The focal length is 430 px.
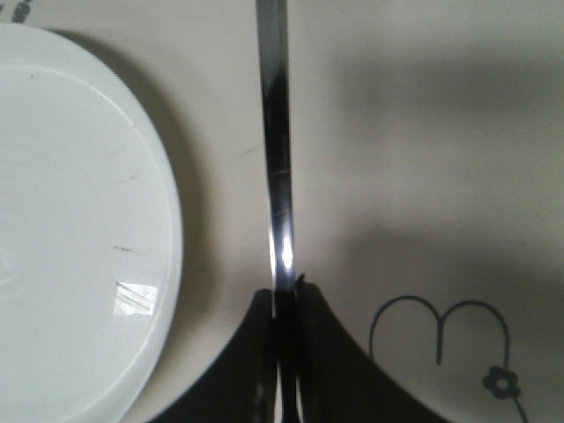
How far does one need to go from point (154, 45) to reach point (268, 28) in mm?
112

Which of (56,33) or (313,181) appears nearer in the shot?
(313,181)

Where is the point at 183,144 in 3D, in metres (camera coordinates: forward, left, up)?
(0.181, 0.040, 0.023)

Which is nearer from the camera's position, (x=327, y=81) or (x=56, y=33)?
(x=327, y=81)

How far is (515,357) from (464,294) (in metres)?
0.027

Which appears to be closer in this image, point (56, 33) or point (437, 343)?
point (437, 343)

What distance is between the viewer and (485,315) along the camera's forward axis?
15.7 centimetres

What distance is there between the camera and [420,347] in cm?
16.0

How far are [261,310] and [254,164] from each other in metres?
0.086

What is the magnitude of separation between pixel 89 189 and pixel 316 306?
12.8 centimetres

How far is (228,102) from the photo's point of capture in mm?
178

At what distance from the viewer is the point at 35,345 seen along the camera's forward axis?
0.188 metres

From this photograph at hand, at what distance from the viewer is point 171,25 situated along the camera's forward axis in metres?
0.184

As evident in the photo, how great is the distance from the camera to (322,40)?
17.3 centimetres

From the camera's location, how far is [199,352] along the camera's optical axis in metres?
0.175

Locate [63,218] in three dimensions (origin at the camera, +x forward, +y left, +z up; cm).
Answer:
(18.9, 9.3, -0.7)

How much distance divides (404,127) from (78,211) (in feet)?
0.456

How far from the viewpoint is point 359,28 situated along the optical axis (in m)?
0.171

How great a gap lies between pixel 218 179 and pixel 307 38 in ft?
0.219

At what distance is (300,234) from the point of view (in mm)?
170

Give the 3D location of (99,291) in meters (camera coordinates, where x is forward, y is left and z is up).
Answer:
(0.184, 0.076, -0.038)
